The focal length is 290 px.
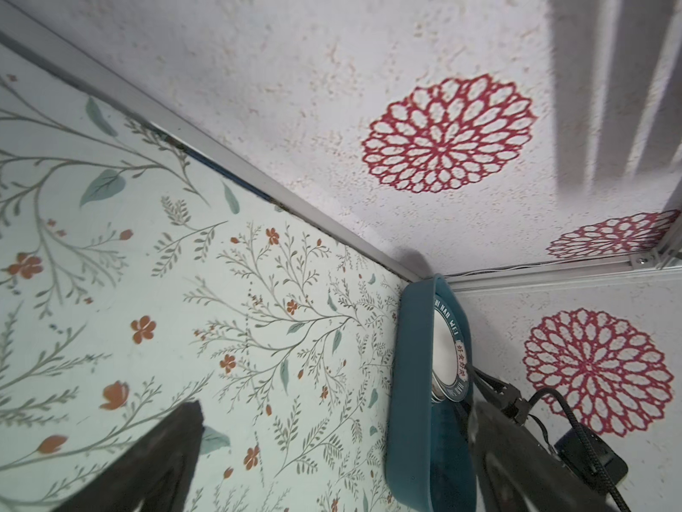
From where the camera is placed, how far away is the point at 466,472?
53.2 cm

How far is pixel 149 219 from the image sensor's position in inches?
8.35

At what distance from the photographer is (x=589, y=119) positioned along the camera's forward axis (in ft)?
0.883

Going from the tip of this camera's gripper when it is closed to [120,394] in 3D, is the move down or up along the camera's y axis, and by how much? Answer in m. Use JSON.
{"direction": "down", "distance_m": 0.034}

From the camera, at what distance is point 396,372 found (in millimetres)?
469

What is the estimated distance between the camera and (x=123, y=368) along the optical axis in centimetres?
18.5

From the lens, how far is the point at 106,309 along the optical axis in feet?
0.601

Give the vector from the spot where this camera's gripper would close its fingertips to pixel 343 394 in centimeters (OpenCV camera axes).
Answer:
(0.5, 11.7, 27.4)

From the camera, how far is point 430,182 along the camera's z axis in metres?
0.372

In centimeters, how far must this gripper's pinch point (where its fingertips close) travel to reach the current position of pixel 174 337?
17.2

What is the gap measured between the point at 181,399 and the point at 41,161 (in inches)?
6.75

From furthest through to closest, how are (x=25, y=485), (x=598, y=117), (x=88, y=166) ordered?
(x=598, y=117) → (x=88, y=166) → (x=25, y=485)

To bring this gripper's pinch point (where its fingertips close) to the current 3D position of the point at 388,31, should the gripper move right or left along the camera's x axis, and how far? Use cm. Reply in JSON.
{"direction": "right", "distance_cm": 3.7}

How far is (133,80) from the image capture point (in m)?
0.232

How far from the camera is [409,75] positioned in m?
0.235

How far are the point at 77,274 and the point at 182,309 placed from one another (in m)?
0.069

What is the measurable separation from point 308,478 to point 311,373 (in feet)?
0.316

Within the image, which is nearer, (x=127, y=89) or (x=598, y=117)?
(x=127, y=89)

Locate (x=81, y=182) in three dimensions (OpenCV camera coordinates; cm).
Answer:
(-17.0, -4.5, 18.2)

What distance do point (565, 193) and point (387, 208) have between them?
23.3cm

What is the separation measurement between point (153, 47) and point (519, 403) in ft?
2.022

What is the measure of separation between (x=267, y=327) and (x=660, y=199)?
20.53 inches

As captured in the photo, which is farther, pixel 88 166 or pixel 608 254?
pixel 608 254

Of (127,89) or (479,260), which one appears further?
(479,260)

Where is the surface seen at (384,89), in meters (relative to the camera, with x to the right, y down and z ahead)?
(0.037, -0.135, 0.247)

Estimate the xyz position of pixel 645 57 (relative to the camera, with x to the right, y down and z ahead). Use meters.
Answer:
(0.224, -0.136, 0.215)

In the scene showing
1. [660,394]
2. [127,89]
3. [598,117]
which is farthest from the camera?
[660,394]
